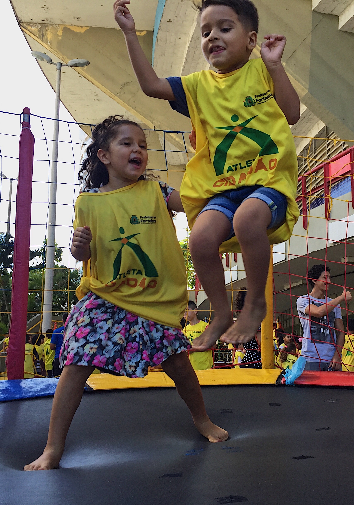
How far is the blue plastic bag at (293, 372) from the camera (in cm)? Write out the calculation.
Edges: (305, 358), (285, 383)
Actual span ≈ 19.2 cm
Span in the image = √((305 − 285)² + (383 − 358)²) = 32 px
Focal length ≈ 450 px
Distance from the camera = focal length × actual span / span in the image = 450 × 19.2 / 32 = 270.0 cm
